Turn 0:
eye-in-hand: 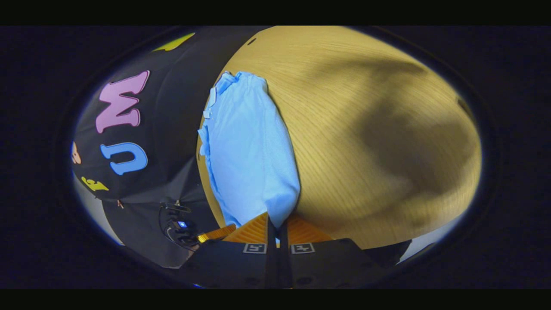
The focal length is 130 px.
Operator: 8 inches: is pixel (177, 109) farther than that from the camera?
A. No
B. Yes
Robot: B. Yes
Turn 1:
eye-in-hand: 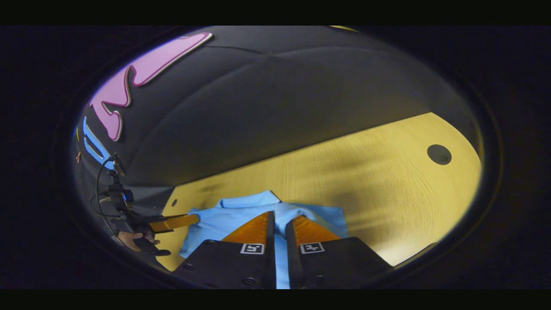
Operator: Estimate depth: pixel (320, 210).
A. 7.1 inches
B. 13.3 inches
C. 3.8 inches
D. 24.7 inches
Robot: A. 7.1 inches
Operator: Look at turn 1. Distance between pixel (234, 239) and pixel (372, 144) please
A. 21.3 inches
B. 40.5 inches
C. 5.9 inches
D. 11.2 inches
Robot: D. 11.2 inches
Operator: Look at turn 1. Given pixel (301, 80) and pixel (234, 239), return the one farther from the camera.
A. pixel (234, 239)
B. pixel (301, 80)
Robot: B. pixel (301, 80)
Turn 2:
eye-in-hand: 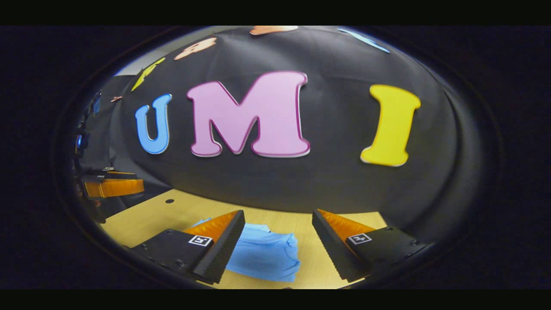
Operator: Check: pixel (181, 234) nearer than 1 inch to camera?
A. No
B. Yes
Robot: A. No
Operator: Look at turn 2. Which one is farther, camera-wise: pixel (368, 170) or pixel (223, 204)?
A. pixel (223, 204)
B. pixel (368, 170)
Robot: A. pixel (223, 204)
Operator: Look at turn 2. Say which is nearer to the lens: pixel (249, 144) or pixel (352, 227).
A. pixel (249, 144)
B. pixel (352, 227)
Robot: B. pixel (352, 227)
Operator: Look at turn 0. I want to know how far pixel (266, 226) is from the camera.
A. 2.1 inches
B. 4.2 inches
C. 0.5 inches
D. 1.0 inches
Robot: B. 4.2 inches
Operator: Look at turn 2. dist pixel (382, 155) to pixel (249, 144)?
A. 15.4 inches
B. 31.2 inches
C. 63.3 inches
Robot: A. 15.4 inches
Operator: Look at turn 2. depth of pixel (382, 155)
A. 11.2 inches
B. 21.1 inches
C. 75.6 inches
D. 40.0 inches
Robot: A. 11.2 inches
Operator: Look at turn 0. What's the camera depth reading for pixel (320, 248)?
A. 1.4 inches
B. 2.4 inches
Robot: B. 2.4 inches
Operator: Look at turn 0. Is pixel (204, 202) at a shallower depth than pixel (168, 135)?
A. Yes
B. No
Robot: B. No
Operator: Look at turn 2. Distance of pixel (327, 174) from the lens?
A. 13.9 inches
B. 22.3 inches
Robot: A. 13.9 inches
